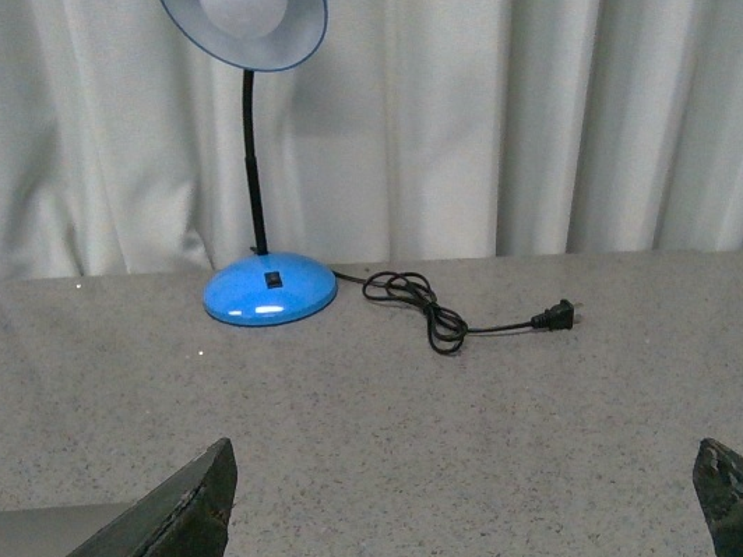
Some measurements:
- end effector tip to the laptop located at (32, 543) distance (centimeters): 34
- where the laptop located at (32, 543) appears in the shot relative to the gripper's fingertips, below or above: below
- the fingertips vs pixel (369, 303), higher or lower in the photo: lower
